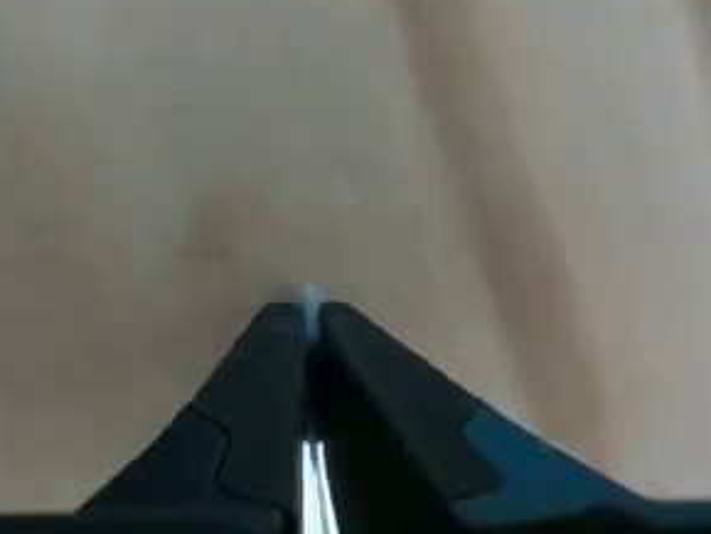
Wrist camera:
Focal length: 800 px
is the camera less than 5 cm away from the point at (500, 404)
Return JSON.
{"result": false}
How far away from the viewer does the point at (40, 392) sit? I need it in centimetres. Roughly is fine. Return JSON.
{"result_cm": 10}
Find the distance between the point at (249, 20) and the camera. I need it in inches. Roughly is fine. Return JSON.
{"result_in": 4}
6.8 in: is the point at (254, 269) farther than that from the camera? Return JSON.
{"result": false}
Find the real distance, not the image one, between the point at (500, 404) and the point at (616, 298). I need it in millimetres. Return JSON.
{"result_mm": 24}
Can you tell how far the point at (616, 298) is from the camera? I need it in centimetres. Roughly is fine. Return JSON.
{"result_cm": 13}
